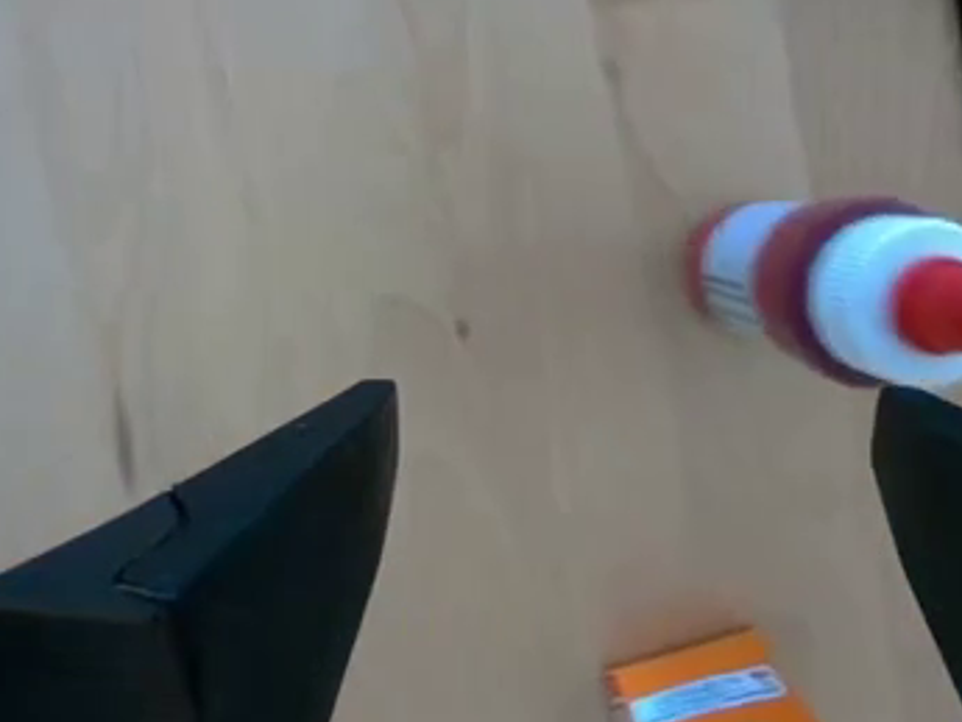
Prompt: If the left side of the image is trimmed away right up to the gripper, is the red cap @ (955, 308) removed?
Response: no

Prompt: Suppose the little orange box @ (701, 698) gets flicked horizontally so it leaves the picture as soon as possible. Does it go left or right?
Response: right

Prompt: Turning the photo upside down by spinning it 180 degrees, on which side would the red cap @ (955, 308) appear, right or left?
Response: left

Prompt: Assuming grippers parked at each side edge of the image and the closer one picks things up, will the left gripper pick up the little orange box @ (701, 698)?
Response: no

